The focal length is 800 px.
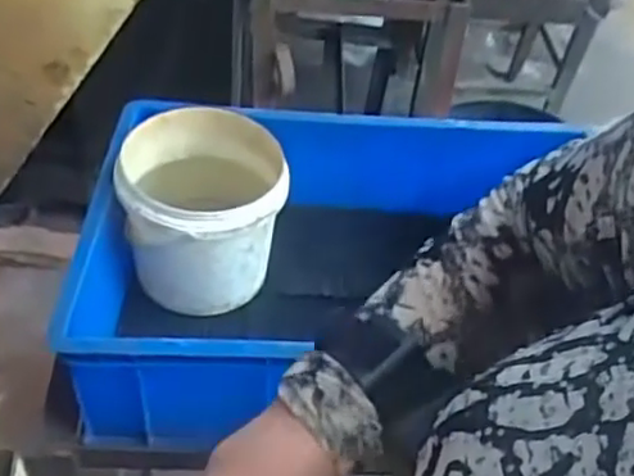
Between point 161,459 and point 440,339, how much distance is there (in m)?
0.417

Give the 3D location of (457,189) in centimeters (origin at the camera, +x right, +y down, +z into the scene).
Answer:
(16.6, -5.7, 93.6)

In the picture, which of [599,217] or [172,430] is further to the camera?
[172,430]

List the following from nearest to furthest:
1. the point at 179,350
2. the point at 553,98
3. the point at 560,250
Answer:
the point at 560,250
the point at 179,350
the point at 553,98

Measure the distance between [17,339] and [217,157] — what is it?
108.0 cm

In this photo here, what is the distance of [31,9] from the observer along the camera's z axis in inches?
51.16

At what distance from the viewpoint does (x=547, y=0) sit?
78.78 inches

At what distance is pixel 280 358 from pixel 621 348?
0.408 m

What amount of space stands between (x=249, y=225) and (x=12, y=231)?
46.04 inches

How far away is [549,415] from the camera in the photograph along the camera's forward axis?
250 mm

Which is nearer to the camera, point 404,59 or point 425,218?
point 425,218

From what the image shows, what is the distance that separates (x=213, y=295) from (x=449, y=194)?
31.1cm

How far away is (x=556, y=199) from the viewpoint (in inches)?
14.62

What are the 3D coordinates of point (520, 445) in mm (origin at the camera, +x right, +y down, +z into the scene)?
(63, 64, 247)

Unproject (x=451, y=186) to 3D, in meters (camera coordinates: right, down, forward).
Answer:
(0.157, -0.060, 0.933)

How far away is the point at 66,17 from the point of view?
4.331 ft

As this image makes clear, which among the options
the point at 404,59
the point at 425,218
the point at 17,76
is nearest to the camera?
the point at 425,218

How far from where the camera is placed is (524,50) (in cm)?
260.8

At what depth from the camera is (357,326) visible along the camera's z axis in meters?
0.402

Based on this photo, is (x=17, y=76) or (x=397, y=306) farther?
(x=17, y=76)

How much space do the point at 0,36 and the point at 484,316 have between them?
3.775 feet

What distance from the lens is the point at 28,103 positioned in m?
1.428

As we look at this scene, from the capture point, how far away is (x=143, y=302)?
2.792ft
